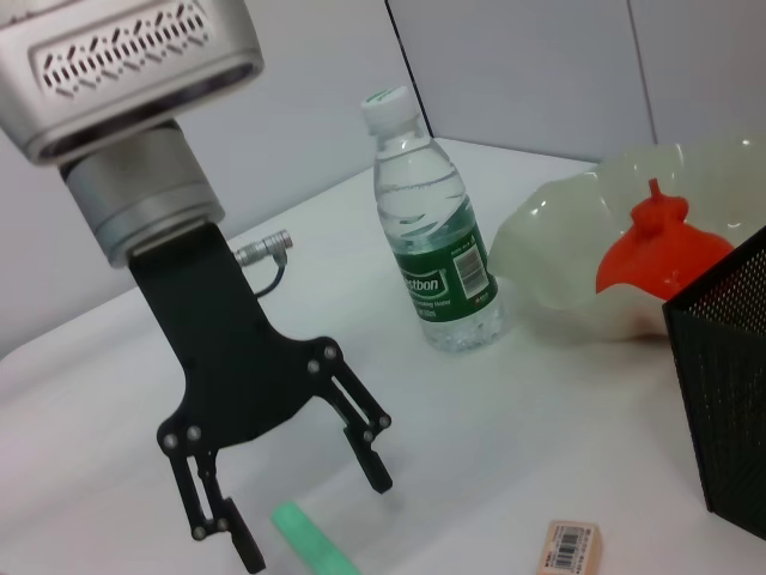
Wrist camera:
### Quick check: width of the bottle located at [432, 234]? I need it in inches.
Roughly 2.3 in.

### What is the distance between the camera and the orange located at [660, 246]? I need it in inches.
Approximately 16.2 in.

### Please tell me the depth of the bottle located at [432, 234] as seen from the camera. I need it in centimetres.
Somewhere near 45.2 cm.

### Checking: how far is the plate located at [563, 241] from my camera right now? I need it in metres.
It's about 0.531 m away.

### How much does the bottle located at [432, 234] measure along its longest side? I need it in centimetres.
Roughly 17.7 cm.

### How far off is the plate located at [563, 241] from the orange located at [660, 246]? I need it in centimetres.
Around 12.3 cm, point to point.

